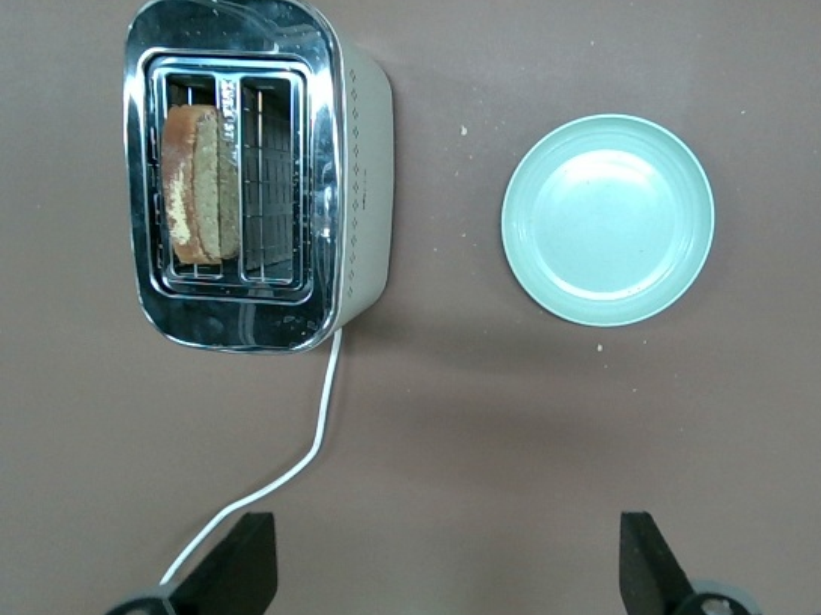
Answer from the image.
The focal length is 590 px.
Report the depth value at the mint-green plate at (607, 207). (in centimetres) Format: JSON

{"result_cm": 56.2}

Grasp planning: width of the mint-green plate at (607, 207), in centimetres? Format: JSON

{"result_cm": 19.8}

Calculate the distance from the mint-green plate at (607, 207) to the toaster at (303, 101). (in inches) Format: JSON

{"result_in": 11.8}

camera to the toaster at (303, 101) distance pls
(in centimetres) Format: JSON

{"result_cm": 38.8}

